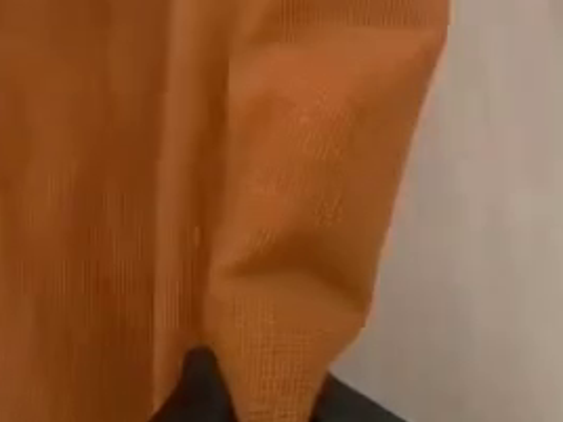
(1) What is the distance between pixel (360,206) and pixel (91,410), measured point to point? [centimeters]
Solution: 5.3 centimeters
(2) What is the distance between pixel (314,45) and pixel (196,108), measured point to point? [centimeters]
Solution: 2.1 centimeters
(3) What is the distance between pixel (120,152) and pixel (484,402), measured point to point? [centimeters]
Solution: 7.5 centimeters
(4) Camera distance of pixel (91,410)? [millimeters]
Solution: 105 millimeters
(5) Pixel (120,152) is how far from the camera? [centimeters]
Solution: 11.6 centimeters
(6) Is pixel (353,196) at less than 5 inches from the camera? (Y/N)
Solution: Y
